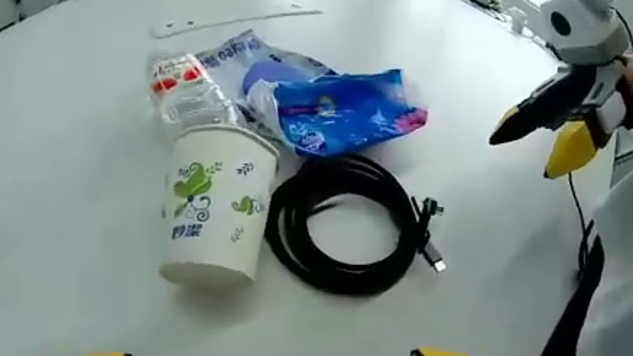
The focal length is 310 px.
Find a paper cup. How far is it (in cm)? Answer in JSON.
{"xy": [223, 165], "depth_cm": 15.9}
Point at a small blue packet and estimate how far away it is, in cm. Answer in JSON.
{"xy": [338, 115], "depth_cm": 23.2}
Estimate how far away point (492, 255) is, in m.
0.21
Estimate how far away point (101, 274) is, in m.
0.18
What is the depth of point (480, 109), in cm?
33.3
